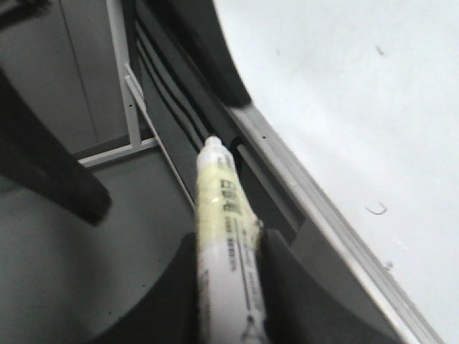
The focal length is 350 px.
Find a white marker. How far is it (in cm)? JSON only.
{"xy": [232, 308], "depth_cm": 7.5}
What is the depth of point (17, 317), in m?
1.021
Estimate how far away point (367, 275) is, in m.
0.232
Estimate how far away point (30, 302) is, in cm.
105.1
